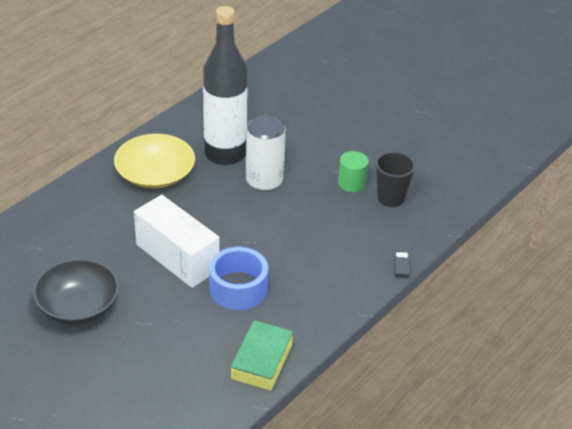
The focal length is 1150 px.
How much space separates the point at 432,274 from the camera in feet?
10.376

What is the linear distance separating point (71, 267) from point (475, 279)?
1.588 meters

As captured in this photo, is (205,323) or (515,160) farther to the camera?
(515,160)

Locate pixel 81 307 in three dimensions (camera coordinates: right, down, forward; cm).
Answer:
(-32.0, 14.6, 179.6)

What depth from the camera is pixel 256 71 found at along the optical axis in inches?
90.17

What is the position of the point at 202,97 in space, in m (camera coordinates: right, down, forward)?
(-0.162, -0.226, 2.220)

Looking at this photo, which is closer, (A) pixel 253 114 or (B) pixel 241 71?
(B) pixel 241 71

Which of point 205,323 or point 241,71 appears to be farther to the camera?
point 241,71

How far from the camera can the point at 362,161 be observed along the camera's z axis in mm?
2012

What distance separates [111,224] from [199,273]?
207mm

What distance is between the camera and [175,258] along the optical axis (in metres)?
1.835

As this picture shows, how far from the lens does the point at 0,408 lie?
165.0 cm

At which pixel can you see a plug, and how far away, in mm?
(401, 265), 1880 mm

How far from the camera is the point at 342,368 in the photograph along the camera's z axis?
9.524 feet

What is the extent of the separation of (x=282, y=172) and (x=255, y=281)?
0.973 feet

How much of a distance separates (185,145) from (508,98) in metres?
0.657

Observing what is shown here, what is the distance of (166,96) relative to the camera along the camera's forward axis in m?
3.729

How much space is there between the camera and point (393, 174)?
2.015m
